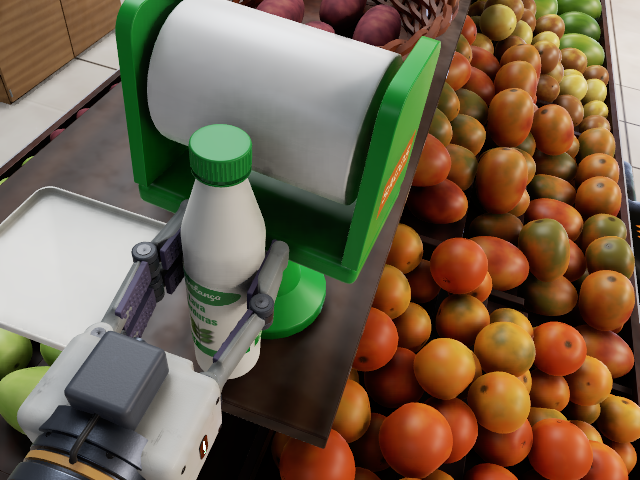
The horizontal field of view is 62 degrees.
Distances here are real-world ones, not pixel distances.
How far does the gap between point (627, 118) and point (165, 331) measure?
3494mm

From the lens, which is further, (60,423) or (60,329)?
(60,329)

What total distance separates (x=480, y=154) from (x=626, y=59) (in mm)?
3302

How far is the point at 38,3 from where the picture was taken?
8.603ft

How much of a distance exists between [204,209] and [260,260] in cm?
5.7

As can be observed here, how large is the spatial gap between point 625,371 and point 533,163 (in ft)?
1.401

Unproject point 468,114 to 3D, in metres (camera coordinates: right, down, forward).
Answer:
(0.298, -0.252, 1.069)

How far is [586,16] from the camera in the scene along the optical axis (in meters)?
1.879

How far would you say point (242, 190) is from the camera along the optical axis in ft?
0.970

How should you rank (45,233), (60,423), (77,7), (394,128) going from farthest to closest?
(77,7)
(45,233)
(394,128)
(60,423)

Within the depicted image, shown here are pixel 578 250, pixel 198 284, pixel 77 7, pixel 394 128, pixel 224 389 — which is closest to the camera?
pixel 394 128

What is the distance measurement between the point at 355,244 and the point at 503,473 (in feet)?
1.418

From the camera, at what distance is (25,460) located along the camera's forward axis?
0.794 ft

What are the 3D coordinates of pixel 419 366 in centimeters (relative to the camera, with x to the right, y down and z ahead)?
(11.7, 14.8, 62.4)

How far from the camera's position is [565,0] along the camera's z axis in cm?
200.4

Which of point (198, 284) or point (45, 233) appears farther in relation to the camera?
point (45, 233)

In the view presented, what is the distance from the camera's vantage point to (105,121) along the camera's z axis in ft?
2.193

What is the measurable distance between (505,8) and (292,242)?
1.198 meters

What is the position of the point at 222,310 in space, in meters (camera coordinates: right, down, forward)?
(-0.064, 0.046, 0.348)

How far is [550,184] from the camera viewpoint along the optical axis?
1.145 metres

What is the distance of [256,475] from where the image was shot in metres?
0.621

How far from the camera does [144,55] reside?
33.6cm

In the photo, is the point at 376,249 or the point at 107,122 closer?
the point at 376,249
